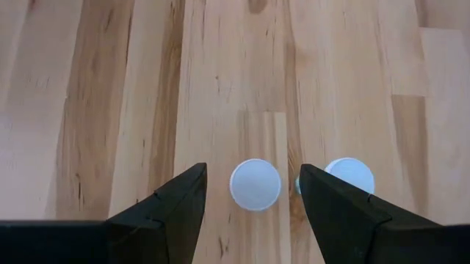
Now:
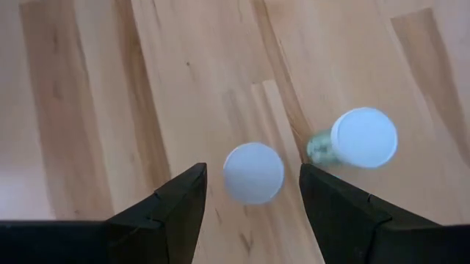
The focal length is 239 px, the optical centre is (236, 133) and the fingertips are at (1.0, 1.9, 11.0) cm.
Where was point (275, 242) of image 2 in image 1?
[246, 251]
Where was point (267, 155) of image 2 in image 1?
[269, 171]
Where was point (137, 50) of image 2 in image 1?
[177, 52]
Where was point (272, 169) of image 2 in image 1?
[272, 182]
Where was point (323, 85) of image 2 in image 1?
[324, 131]
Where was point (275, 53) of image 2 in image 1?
[292, 92]
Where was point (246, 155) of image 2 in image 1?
[254, 169]
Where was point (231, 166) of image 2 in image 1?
[240, 175]
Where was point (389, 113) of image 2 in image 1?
[372, 168]
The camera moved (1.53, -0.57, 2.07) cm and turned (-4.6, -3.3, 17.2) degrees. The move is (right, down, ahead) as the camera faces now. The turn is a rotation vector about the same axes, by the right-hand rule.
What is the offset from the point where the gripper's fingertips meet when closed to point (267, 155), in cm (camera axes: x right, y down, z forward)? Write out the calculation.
Match in image 1: (269, 171)
Lens distortion: small
Corrected for the turn = (269, 171) rotated by (4.6, 3.3, -17.2) degrees = (290, 139)
Parallax in x = 290 - 267 = 23 px
Pixels from centre = 290 - 236 = 54 px
Depth = (focal length * move right - pixels from centre * move ahead) / parallax = (239 * 1.53 - 54 * 2.07) / 23 = (365.67 - 111.78) / 23 = 253.89 / 23 = 11.0 cm
Right of the camera = (x - centre x) * depth / focal length = (267 - 236) * 11.0 / 239 = 1.4 cm
Down from the camera = (y - centre y) * depth / focal length = (155 - 133) * 11.0 / 239 = 1.0 cm
From the fingertips = (right, down, depth) - fingertips = (1.4, 1.0, 11.0) - (1.0, 1.9, 11.0) = (0.4, -0.9, 0.0) cm
Between the fingers? yes
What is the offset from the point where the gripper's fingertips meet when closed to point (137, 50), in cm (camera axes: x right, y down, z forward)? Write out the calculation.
Match in image 1: (177, 52)
Lens distortion: small
Corrected for the turn = (177, 52) rotated by (4.6, 3.3, -17.2) degrees = (165, 51)
Parallax in x = 165 - 137 = 28 px
Pixels from centre = 165 - 236 = -71 px
Depth = (focal length * move right - pixels from centre * move ahead) / parallax = (239 * 1.53 - (-71) * 2.07) / 28 = (365.67 - (-146.97)) / 28 = 512.64 / 28 = 18.3 cm
Right of the camera = (x - centre x) * depth / focal length = (137 - 236) * 18.3 / 239 = -7.6 cm
Down from the camera = (y - centre y) * depth / focal length = (50 - 133) * 18.3 / 239 = -6.4 cm
From the fingertips = (right, down, depth) - fingertips = (-7.6, -6.4, 18.3) - (1.0, 1.9, 11.0) = (-8.6, -8.3, 7.3) cm
Between the fingers? no
